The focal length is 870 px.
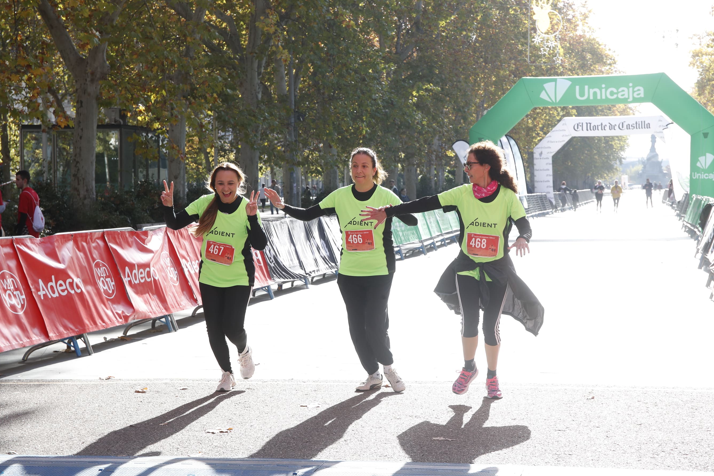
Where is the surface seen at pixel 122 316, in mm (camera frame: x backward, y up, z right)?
(-8805, -795, -2379)

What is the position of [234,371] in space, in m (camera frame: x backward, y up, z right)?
(-7.18, -1.11, -1.01)

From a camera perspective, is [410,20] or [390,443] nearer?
[390,443]

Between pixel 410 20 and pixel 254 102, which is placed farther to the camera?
pixel 410 20

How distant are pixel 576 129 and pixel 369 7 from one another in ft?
59.8

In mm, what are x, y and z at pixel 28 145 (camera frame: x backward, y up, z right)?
(-26769, 2847, -10142)

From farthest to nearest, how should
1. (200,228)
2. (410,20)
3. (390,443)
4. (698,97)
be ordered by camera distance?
(698,97) → (410,20) → (200,228) → (390,443)

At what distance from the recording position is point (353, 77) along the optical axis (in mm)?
27365

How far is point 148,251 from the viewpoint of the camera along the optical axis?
965 centimetres

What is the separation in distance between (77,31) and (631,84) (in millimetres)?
17540

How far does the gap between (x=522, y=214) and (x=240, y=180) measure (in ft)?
6.77

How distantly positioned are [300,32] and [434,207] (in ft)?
64.0

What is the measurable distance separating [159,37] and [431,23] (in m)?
18.0

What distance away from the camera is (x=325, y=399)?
6069 mm

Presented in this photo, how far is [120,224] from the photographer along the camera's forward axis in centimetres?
1978

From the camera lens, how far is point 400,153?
35.2 metres

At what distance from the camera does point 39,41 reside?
77.5ft

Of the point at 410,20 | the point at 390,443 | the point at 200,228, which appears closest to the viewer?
the point at 390,443

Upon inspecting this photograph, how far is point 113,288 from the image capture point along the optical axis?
8.84 meters

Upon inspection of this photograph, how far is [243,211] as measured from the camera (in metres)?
6.31

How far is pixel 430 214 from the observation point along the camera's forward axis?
2264 centimetres

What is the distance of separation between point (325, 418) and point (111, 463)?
149 cm
